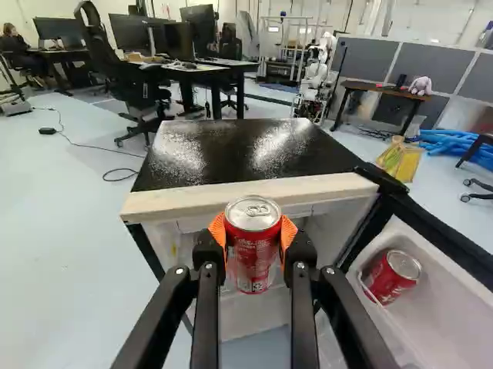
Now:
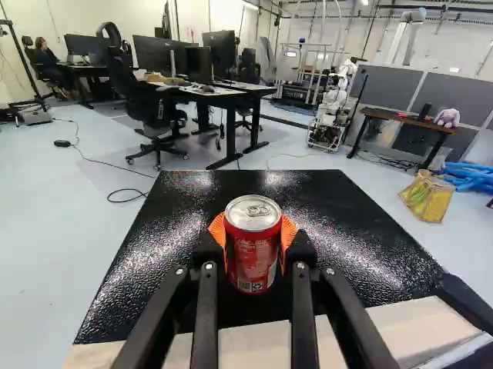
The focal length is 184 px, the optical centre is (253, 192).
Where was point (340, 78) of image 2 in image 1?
[319, 51]
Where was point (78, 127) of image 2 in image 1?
[61, 115]
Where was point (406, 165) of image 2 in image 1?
[384, 135]
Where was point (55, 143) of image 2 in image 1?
[40, 131]
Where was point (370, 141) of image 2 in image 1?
[351, 113]
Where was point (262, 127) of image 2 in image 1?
[247, 106]
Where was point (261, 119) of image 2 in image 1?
[246, 98]
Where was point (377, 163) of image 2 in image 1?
[358, 134]
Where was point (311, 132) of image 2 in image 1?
[295, 108]
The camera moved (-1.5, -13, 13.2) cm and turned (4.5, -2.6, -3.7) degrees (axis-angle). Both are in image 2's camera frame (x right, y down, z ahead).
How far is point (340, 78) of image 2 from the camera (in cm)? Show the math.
Same point in image 1: (319, 51)
Lens distortion: small
Corrected for the turn = (319, 51) rotated by (-4.5, 2.6, 3.7) degrees = (333, 75)
Shift in x = 333 - 340 = -7 px, too small to triangulate
Depth by eye ≈ 220.6 cm
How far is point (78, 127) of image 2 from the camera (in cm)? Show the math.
Same point in image 1: (61, 115)
Lens distortion: too large to triangulate
Depth by eye ≈ 274.4 cm
